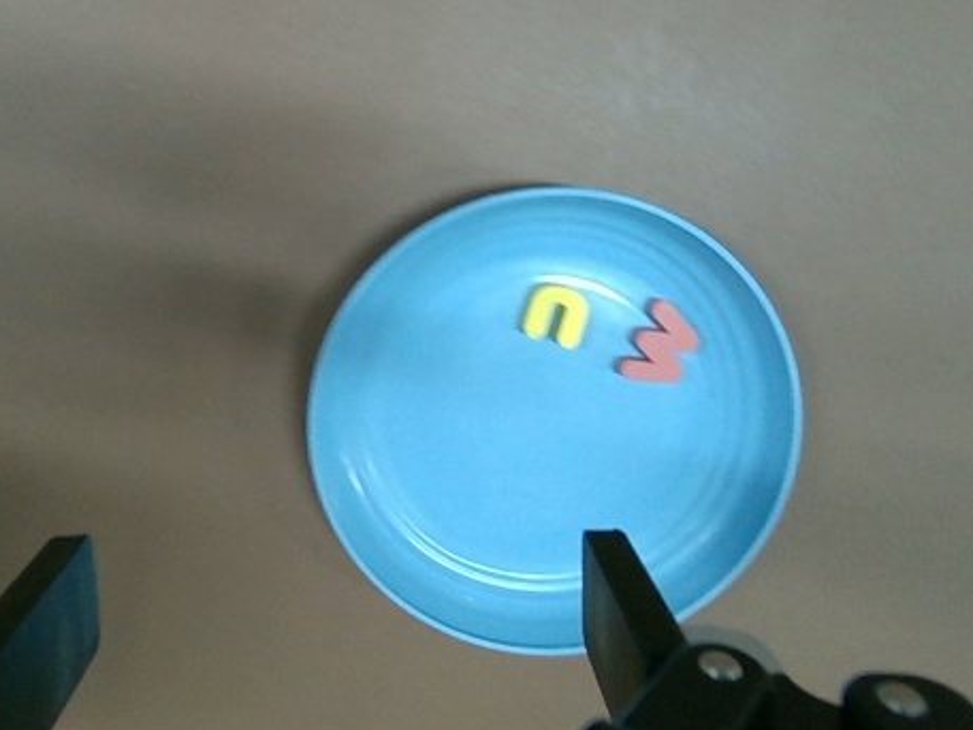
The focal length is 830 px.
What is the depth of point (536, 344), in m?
0.346
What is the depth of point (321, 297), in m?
0.349
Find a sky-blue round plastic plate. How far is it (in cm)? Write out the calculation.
Position in the image: (557, 366)
Endpoints: (318, 492), (788, 342)
Size in the image = sqrt((788 - 318)**2 + (492 - 342)**2) = 493 px
Real size ~ 19.5 cm
Depth = focal length * real size / size in the image = 830 * 19.5 / 493 = 32.8 cm
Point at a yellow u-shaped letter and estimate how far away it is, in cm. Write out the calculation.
Position in the image: (557, 312)
Endpoints: (527, 305), (586, 324)
Size in the image = sqrt((586 - 527)**2 + (324 - 305)**2) = 62 px
Real size ~ 2.5 cm
Depth = focal length * real size / size in the image = 830 * 2.5 / 62 = 33.5 cm
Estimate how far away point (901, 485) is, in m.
0.354
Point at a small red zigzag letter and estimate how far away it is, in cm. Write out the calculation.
Position in the image: (673, 336)
Endpoints: (643, 380), (681, 313)
Size in the image = sqrt((681 - 643)**2 + (380 - 313)**2) = 77 px
Real size ~ 3.1 cm
Depth = focal length * real size / size in the image = 830 * 3.1 / 77 = 33.4 cm
